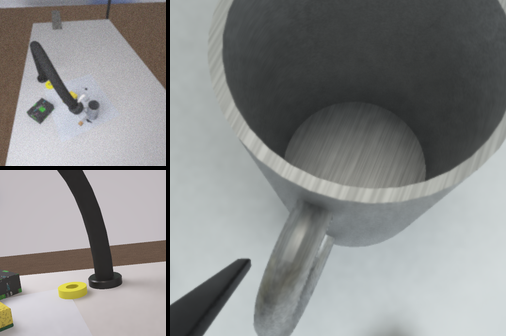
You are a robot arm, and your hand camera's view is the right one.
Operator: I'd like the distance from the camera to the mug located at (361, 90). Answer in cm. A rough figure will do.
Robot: 20 cm
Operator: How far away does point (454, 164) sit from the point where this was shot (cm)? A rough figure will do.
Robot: 14 cm
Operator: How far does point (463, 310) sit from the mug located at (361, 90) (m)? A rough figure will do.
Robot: 0.11 m
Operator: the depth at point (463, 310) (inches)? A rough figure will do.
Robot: 8 in
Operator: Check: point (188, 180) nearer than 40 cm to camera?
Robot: yes
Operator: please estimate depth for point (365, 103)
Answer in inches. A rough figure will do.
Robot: 8 in
